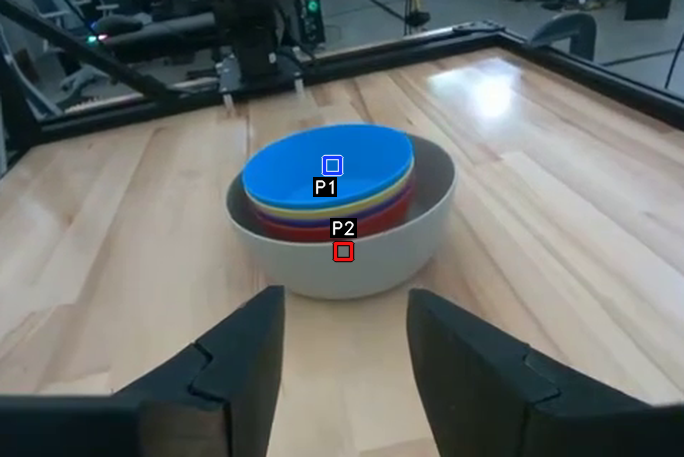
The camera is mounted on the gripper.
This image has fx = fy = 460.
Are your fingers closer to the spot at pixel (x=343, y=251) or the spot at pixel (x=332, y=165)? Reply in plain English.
Between the spot at pixel (x=343, y=251) and the spot at pixel (x=332, y=165), the end effector is closest to the spot at pixel (x=343, y=251).

